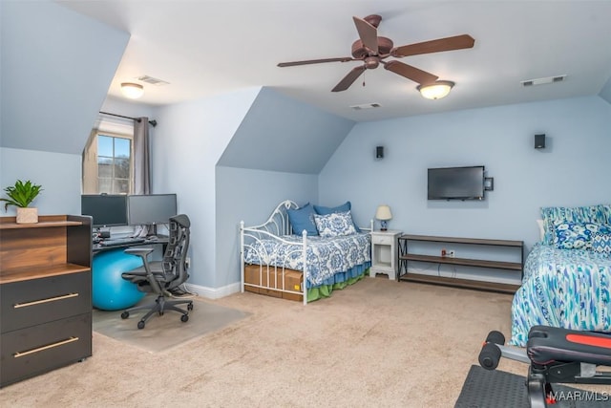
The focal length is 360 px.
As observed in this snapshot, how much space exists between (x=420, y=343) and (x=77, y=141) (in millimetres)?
3431

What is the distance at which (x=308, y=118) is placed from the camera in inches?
198

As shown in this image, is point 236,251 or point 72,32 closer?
point 72,32

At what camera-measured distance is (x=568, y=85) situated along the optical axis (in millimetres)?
3984

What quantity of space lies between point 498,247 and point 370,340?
2.82 m

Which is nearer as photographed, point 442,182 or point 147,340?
point 147,340

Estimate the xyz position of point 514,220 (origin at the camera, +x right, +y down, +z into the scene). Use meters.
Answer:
(2.80, 0.22, 4.86)

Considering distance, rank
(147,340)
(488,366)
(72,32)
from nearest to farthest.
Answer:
(488,366) → (72,32) → (147,340)

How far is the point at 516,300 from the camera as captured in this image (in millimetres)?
3068

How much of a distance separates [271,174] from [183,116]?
1444 millimetres

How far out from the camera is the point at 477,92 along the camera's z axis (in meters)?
4.24

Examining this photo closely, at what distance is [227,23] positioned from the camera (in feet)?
8.32

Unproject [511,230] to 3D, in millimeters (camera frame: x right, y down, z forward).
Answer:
(2774, 360, 4875)

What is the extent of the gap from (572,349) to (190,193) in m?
4.12

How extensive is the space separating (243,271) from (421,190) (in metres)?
2.89

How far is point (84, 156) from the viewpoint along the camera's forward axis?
4.27 m

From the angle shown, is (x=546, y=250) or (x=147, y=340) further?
(x=546, y=250)

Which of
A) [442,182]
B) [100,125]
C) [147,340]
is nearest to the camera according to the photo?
[147,340]

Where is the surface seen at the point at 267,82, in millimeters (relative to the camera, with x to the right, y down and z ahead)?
(-404, -1299, 3873)

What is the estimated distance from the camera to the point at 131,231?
465cm

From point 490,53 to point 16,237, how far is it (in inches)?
157

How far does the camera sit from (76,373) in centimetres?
253

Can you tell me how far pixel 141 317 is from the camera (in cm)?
364
